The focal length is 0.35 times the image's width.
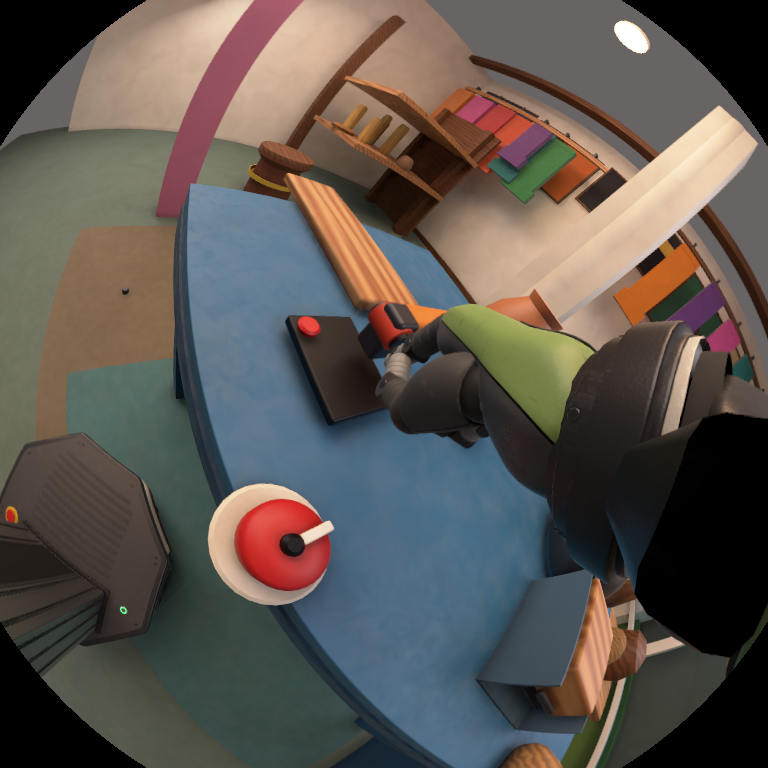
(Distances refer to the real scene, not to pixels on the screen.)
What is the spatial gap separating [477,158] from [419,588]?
3863 mm

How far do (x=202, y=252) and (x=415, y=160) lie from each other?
13.428ft

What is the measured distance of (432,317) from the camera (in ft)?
1.04

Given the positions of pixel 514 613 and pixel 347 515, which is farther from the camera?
pixel 514 613

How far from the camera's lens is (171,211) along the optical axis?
1086 mm

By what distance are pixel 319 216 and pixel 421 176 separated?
358.9cm

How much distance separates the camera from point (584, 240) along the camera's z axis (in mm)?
1072

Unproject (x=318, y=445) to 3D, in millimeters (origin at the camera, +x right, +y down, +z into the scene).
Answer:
(-66, 62, 265)

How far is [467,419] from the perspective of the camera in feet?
0.30

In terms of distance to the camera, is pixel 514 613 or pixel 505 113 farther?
pixel 505 113

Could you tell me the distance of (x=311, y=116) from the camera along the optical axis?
212.8cm

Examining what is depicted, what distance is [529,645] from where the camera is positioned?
20.3cm

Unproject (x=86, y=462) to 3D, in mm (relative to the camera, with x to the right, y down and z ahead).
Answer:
(-705, 186, 344)

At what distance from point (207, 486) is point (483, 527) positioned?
83.8 cm

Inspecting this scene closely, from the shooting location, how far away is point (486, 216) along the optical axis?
10.446 ft

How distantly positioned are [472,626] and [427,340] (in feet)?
1.18

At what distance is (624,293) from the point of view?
186.7 cm

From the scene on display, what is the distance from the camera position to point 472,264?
137.40 inches

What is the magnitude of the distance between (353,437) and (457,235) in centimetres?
412.5

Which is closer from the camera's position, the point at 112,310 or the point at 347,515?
the point at 347,515

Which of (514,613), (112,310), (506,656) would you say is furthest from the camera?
(112,310)

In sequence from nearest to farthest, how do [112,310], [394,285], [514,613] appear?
[514,613] < [394,285] < [112,310]

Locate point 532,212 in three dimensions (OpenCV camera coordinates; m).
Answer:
(1.976, -2.281, 2.740)
